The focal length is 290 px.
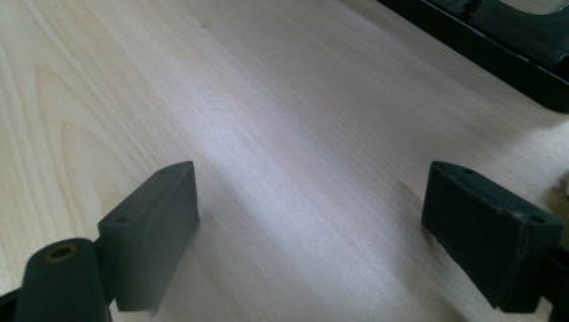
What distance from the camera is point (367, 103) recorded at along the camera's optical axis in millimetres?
127

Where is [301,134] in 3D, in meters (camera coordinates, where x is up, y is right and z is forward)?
(0.011, 0.007, 0.120)

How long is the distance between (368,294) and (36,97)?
6.36 inches

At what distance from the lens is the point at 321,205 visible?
0.345 ft

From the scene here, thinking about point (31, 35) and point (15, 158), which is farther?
point (31, 35)

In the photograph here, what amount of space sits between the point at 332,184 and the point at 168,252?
0.062 metres

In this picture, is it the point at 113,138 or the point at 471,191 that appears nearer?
the point at 471,191

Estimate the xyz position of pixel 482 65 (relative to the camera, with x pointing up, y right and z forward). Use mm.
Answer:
(45, 93, 135)

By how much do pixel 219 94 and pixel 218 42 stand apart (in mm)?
35

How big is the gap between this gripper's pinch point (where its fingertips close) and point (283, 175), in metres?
0.009

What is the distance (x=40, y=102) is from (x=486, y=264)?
177 mm

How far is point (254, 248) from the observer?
98mm

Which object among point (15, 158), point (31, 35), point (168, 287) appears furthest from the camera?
point (31, 35)

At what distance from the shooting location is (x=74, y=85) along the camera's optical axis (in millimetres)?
136

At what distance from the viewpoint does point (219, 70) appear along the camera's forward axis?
0.139 m

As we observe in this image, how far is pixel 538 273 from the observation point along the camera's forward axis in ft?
0.198

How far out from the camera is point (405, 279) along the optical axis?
93 millimetres

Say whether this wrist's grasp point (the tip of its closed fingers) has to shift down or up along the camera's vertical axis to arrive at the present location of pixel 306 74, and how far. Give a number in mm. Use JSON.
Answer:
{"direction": "up", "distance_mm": 47}

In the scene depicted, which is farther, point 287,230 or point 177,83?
point 177,83

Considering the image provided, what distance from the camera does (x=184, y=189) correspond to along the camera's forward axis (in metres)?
0.078

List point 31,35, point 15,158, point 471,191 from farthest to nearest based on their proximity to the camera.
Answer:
point 31,35, point 15,158, point 471,191

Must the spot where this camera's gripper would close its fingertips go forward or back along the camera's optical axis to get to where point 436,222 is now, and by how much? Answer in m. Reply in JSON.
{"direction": "back", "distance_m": 0.029}

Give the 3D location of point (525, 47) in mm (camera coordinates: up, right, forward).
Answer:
(49, 105, 125)

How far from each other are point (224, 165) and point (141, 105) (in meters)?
0.051

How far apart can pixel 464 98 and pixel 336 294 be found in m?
0.101

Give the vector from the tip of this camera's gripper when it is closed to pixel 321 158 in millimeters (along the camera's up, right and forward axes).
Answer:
(7, 6, 2)

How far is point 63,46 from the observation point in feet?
0.488
